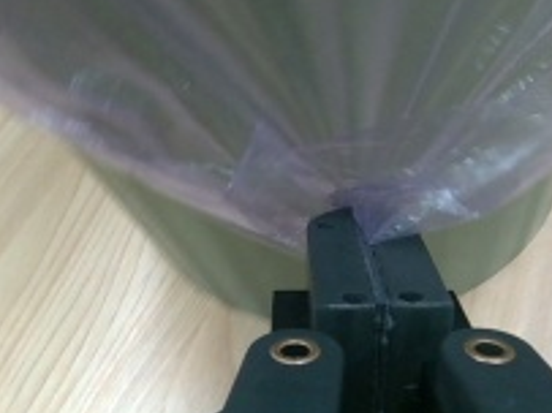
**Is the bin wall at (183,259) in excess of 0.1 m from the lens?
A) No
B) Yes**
B

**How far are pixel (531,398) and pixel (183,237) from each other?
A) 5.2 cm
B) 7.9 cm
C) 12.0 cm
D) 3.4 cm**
C

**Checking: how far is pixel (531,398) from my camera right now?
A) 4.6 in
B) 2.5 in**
B

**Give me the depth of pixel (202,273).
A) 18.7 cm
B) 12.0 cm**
A

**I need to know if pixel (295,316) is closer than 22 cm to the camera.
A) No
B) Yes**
B

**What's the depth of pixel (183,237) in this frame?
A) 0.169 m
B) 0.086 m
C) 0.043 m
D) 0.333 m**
A

